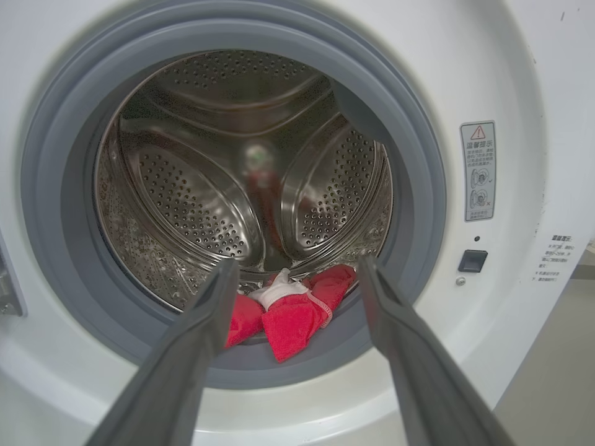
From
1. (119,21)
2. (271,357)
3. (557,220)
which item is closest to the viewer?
(119,21)

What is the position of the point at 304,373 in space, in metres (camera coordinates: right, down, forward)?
(0.008, 0.164, 0.321)

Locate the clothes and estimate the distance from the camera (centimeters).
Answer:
(298, 316), 33.9 centimeters

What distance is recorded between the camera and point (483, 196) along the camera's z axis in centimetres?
25.2

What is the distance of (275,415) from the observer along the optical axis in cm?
34.2

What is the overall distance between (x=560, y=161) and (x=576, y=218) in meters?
0.060

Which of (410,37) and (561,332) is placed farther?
(561,332)

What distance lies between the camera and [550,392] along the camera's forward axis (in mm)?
710

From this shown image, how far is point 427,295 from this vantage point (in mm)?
290

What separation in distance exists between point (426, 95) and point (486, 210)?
0.114m

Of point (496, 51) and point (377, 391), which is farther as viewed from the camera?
point (377, 391)

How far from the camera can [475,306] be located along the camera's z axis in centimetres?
29.6

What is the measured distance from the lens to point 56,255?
242 mm

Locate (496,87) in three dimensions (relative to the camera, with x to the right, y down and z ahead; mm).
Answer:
(142, -97, 215)

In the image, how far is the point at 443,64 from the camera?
8.23 inches

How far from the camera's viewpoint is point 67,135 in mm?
208

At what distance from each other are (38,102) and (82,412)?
0.304 metres

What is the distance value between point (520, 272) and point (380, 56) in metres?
0.221
